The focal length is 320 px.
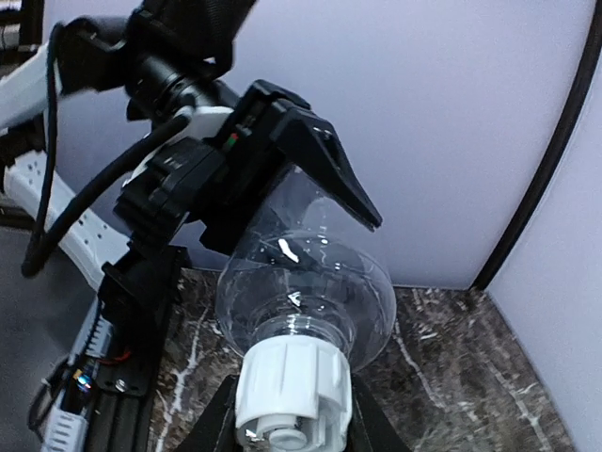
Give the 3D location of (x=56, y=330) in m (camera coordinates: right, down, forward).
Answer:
(-0.348, 0.152, 0.371)

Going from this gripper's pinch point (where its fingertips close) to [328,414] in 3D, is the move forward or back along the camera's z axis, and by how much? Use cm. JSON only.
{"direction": "back", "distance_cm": 2.1}

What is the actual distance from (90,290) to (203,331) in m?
0.20

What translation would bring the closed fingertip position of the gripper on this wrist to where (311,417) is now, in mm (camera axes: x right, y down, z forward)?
(4, -7, -27)

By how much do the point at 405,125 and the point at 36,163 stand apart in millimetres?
549

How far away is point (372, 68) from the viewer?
1.442 feet

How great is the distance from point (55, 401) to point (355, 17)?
0.66 metres

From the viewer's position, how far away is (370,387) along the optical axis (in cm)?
42.8

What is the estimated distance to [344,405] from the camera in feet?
0.24

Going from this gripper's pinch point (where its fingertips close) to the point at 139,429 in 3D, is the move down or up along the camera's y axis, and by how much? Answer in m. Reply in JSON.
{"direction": "down", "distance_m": 0.189}

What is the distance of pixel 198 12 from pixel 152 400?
408 mm

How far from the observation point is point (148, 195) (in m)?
0.10

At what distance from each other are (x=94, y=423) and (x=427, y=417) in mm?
454

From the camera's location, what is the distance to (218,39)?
0.18 meters

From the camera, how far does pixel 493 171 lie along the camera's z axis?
0.57m

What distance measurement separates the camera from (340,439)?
72mm

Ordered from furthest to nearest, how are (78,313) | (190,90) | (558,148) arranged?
(558,148), (78,313), (190,90)

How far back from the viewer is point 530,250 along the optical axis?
604 mm

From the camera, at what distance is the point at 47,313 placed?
38.7 cm

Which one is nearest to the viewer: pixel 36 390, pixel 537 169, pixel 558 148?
pixel 36 390

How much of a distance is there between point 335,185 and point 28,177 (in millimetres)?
359

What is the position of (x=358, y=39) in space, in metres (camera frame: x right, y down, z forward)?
(0.098, -0.275, 0.413)

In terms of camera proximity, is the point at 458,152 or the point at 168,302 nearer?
the point at 168,302

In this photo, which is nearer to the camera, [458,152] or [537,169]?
[458,152]

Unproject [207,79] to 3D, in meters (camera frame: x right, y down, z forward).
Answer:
(-0.056, -0.097, 0.192)

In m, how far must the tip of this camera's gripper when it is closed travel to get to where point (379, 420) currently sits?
0.04
